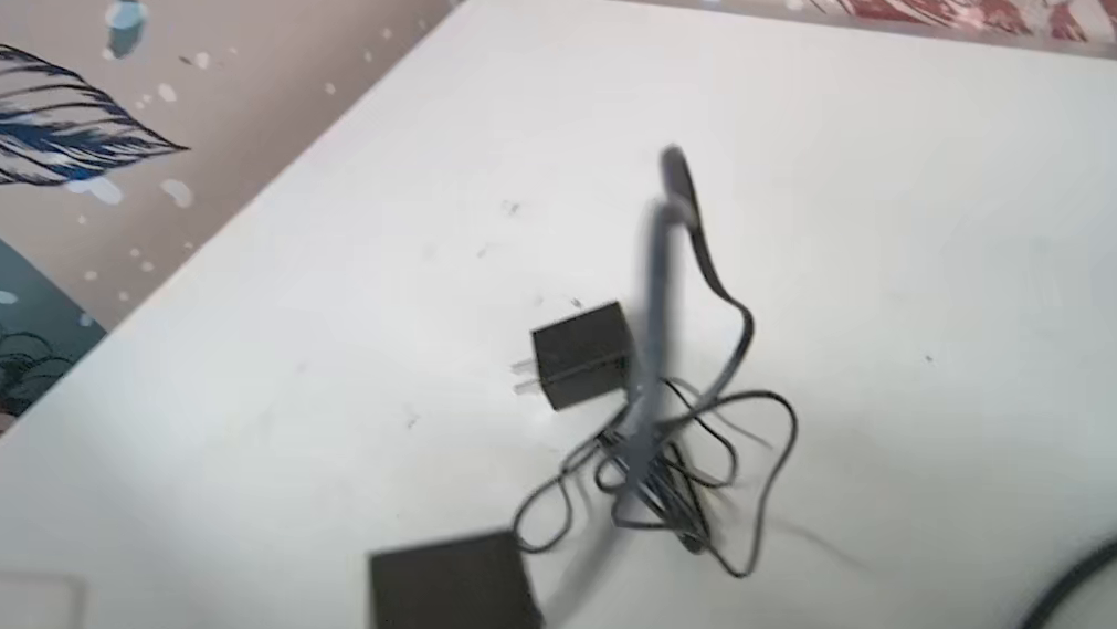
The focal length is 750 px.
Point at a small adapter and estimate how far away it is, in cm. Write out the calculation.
Pixel: (583, 349)
Edges: (532, 373), (631, 340)
Apparent span = sqrt((631 - 532)^2 + (373 - 340)^2) = 104 px
True span ≈ 5.0 cm
Distance = focal length * true span / apparent span = 750 * 5.0 / 104 = 36.1 cm
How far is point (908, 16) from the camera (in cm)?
51.3
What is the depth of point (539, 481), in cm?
35.7
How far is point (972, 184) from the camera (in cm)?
38.5
